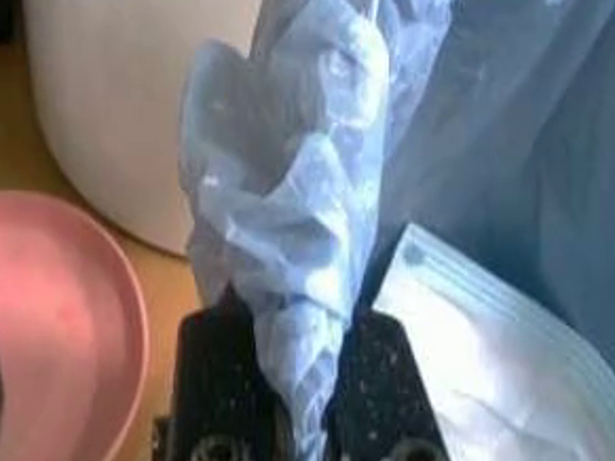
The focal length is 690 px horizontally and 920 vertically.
Seen from the camera, the point at (x=451, y=294) lies at a depth of 249mm.
Between the point at (x=565, y=146) and the point at (x=22, y=163), the object deeper in the scene is the point at (x=22, y=163).
The estimated distance from the point at (x=489, y=39) to the point at (x=590, y=369) is 110mm.
The point at (x=472, y=45) lies at roughly 199mm from the camera.
In camera coordinates, the point at (x=320, y=246) has a depth of 114mm.
Comparing how far the point at (x=590, y=369) and the point at (x=489, y=39) are from the camera, the nearer is the point at (x=489, y=39).
